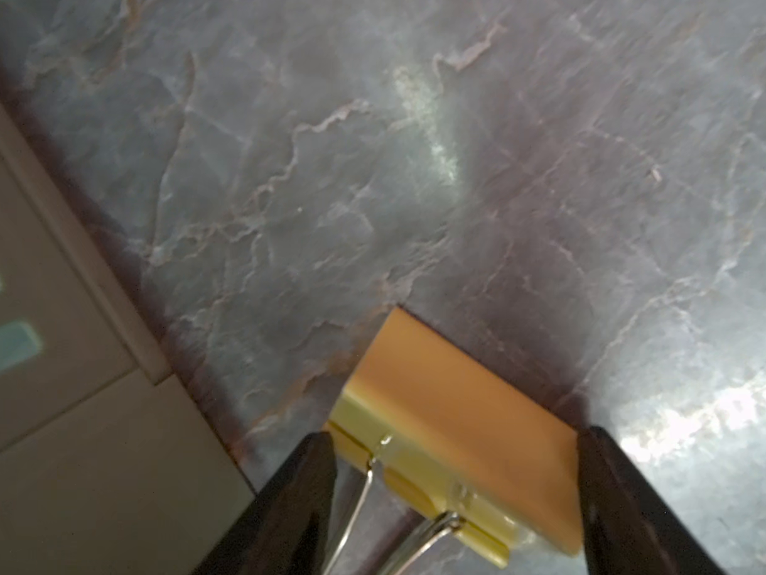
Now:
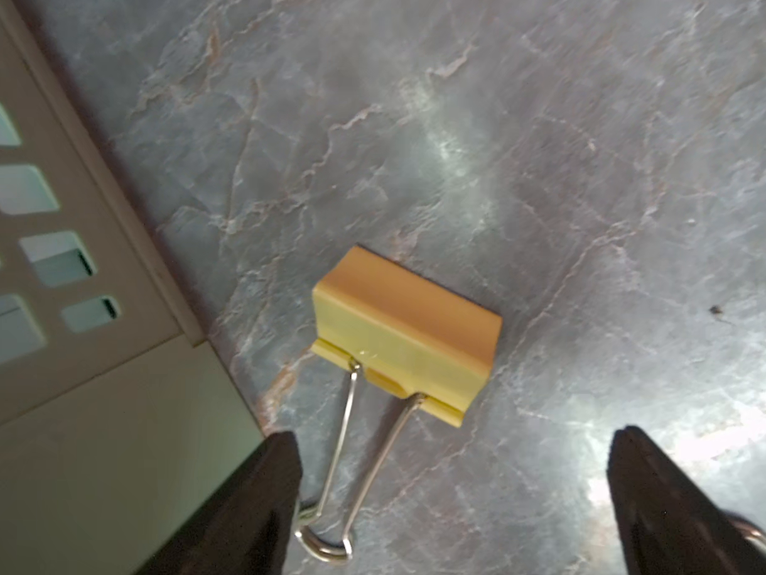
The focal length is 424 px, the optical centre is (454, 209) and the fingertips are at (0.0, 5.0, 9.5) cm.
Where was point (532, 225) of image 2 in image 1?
[568, 275]
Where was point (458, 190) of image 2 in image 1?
[470, 223]
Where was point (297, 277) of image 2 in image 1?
[247, 327]
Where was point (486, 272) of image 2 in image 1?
[502, 333]
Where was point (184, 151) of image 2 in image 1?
[90, 149]
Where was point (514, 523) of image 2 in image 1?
out of view
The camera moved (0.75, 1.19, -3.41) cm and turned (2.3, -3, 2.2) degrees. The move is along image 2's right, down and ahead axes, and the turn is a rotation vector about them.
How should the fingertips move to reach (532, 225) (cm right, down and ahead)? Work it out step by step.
Same point in image 1: (568, 275)
Lens distortion: small
With the camera's turn undone = (568, 275) rotated by (-2.3, 3, -2.2) degrees = (596, 289)
Disparity in x = 596 - 532 = 64 px
Pixels from centre = 596 - 454 = 142 px
Depth = (focal length * move right - pixels from centre * move ahead) / disparity = (424 * 0.75 - 142 * (-3.41)) / 64 = (318 - (-484.22)) / 64 = 802.22 / 64 = 12.5 cm
Right of the camera = (x - centre x) * depth / focal length = (532 - 454) * 12.5 / 424 = 2.3 cm
Down from the camera = (y - centre y) * depth / focal length = (225 - 209) * 12.5 / 424 = 0.5 cm
Offset = (right, down, depth) - fingertips = (2.3, 0.5, 12.5) - (0.0, 5.0, 9.5) = (2.3, -4.5, 3.0) cm
Between the fingers? no
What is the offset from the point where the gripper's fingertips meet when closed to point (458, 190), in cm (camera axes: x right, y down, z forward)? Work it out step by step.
Same point in image 1: (470, 223)
Lens distortion: small
With the camera's turn undone = (470, 223) rotated by (-2.3, 3, -2.2) degrees = (493, 239)
Disparity in y = 239 - 190 = 49 px
Pixels from centre = 239 - 209 = 30 px
Depth = (focal length * move down - pixels from centre * move ahead) / disparity = (424 * 1.19 - 30 * (-3.41)) / 49 = (504.56 - (-102.3)) / 49 = 606.86 / 49 = 12.4 cm
Right of the camera = (x - centre x) * depth / focal length = (458 - 454) * 12.4 / 424 = 0.1 cm
Down from the camera = (y - centre y) * depth / focal length = (190 - 209) * 12.4 / 424 = -0.6 cm
Offset = (right, down, depth) - fingertips = (0.1, -0.6, 12.4) - (0.0, 5.0, 9.5) = (0.1, -5.6, 2.9) cm
Between the fingers? no
